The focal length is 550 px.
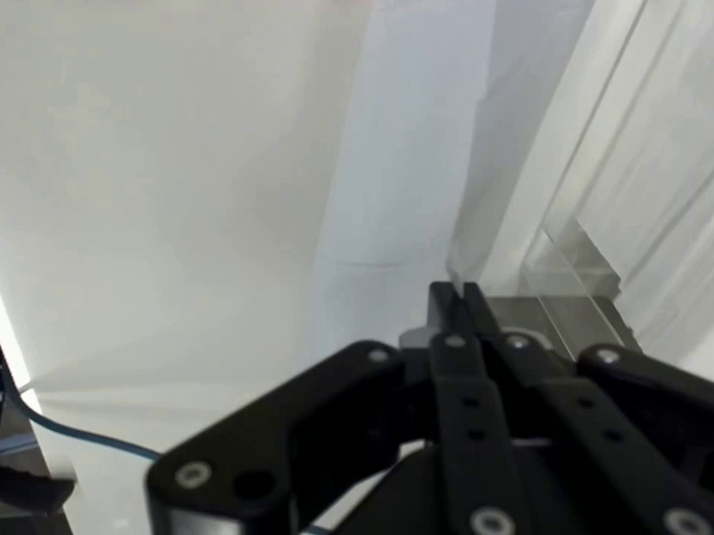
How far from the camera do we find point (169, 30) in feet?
1.096

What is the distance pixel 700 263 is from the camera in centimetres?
33.4

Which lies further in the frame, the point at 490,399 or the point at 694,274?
the point at 694,274

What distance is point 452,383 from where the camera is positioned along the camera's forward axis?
0.104 metres

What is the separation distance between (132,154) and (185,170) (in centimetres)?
3.7

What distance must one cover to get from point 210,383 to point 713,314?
1.472ft

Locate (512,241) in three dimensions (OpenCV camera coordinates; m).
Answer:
(0.143, -0.024, 0.504)

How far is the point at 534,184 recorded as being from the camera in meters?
0.465

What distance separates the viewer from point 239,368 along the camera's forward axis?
55.9 cm

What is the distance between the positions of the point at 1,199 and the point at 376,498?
411mm

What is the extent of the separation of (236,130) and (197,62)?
53 millimetres

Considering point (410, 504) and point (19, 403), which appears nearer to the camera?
point (410, 504)

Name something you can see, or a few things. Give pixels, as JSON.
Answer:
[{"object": "tissue", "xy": [396, 185]}]

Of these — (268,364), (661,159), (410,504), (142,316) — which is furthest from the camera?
(268,364)

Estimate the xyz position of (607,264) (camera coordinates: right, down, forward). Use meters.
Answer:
(0.212, -0.002, 0.465)

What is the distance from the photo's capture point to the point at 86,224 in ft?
1.370

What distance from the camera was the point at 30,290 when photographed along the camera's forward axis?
0.451 metres

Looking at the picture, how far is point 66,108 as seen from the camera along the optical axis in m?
0.356
